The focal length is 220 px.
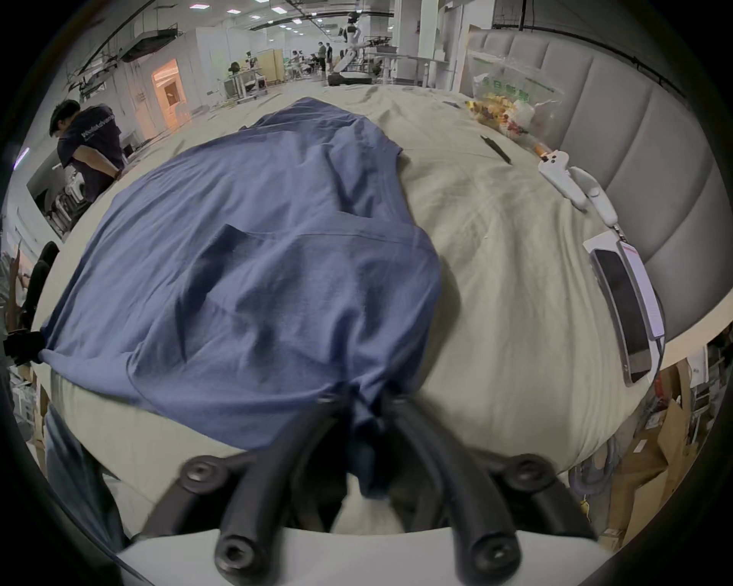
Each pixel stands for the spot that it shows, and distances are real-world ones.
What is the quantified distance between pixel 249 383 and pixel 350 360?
6.2 centimetres

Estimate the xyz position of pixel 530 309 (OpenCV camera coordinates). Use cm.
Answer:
(12.4, 1.2, 13.4)

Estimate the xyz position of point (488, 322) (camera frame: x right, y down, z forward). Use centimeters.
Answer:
(8.1, 2.0, 12.9)

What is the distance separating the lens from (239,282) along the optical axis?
0.133 metres

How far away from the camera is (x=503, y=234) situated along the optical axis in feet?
0.556

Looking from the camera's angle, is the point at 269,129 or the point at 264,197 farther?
the point at 269,129

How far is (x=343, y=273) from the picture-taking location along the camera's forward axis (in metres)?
0.125

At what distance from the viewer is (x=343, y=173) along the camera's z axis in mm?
201

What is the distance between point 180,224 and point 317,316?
213 mm

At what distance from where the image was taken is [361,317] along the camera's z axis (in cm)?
11.5

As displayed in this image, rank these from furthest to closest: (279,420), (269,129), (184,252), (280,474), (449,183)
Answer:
(269,129) → (449,183) → (184,252) → (279,420) → (280,474)

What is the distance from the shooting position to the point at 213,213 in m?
0.183

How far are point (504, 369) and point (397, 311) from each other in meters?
0.080

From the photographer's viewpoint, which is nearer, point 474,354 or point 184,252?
point 474,354

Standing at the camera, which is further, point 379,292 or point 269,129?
point 269,129

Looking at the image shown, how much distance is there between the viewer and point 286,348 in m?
0.117

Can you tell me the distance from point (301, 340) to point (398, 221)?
0.118 metres

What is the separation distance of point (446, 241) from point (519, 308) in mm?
77

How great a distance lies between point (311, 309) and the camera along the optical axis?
0.123 m

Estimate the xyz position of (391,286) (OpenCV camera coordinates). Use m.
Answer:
(0.015, -0.004, 0.126)

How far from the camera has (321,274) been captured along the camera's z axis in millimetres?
128

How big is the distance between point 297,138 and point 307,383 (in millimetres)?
324

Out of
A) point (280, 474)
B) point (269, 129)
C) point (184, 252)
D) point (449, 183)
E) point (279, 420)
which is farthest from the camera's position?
point (269, 129)
